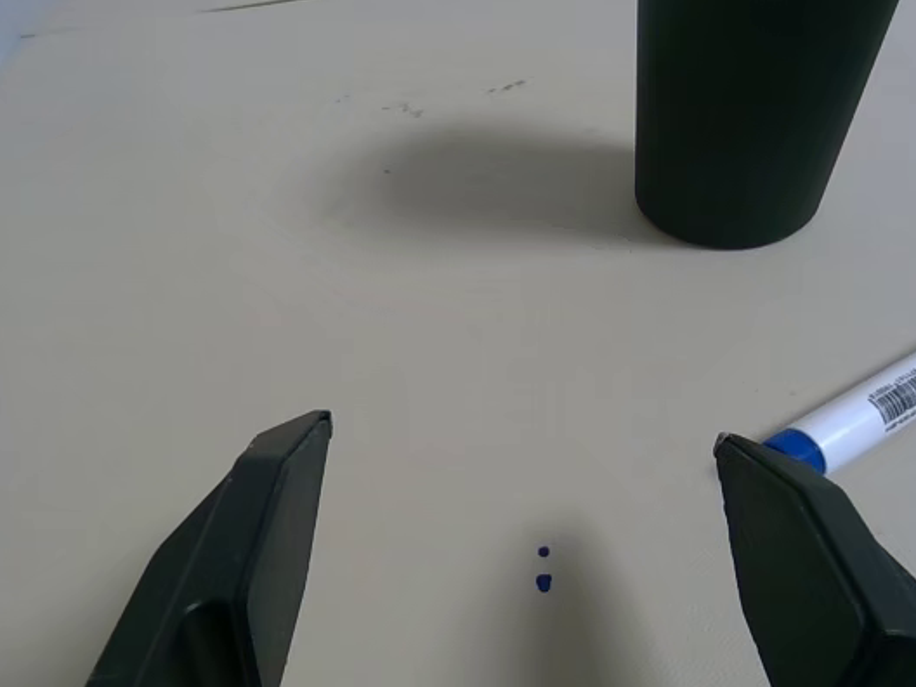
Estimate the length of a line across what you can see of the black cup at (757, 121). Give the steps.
True size ≈ 6.2 cm
Opposite edges: (637, 121), (850, 121)
Apparent size = 850 - 637 = 213 px
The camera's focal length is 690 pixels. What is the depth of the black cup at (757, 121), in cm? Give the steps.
Distance from the camera = focal length · true size / apparent size = 690 · 6.2 / 213 = 20.1 cm
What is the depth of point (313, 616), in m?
0.154
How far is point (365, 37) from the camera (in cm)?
40.7
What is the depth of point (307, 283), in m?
0.240
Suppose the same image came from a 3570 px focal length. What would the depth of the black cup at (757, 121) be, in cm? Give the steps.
Distance from the camera = focal length · true size / apparent size = 3570 · 6.2 / 213 = 103.9 cm
